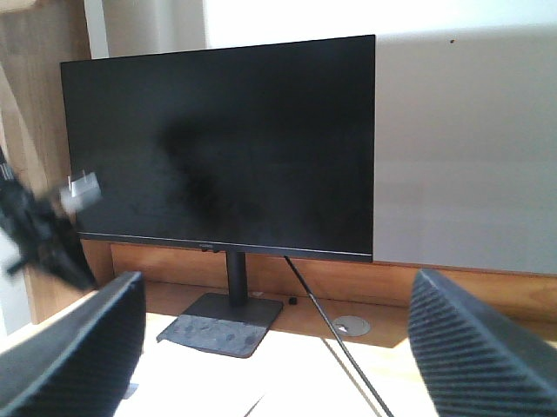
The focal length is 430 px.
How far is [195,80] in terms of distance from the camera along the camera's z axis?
0.665m

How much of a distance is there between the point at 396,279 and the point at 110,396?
2.487ft

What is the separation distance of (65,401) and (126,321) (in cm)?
2.8

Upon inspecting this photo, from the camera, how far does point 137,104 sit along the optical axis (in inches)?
27.76

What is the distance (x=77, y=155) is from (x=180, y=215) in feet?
0.743

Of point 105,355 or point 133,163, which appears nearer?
point 105,355

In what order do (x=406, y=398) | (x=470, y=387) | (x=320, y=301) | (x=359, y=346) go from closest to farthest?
1. (x=470, y=387)
2. (x=406, y=398)
3. (x=359, y=346)
4. (x=320, y=301)

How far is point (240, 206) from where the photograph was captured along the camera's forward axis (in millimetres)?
674

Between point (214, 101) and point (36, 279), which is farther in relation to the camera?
point (36, 279)

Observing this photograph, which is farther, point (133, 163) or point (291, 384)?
point (133, 163)

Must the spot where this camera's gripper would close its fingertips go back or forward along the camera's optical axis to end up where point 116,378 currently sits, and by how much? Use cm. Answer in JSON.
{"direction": "back", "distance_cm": 2.2}

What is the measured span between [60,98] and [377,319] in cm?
72.4

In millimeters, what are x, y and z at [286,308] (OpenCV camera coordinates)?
(15, 225, 818)

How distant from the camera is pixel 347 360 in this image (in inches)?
25.72

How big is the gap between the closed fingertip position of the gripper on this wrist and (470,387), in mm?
51

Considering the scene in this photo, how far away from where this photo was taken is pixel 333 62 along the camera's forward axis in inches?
23.51

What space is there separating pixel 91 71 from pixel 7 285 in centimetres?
44.7

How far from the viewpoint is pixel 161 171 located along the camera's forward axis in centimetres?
71.2

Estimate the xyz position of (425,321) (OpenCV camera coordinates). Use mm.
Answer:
(37, 33, 109)

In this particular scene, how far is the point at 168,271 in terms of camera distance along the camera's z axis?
94.8 cm

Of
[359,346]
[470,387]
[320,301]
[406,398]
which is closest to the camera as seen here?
[470,387]

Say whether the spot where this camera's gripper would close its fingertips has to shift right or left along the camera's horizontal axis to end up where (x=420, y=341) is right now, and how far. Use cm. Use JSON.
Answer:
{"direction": "right", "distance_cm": 3.7}

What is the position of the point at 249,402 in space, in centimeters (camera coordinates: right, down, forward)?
(-3.9, 28.0, 57.0)

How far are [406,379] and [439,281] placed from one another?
0.576 metres

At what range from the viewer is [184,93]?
2.215 ft

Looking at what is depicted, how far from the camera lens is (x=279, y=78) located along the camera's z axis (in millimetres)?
624

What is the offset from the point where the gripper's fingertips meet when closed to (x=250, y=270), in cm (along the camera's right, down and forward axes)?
(-5.9, 13.4, 76.6)
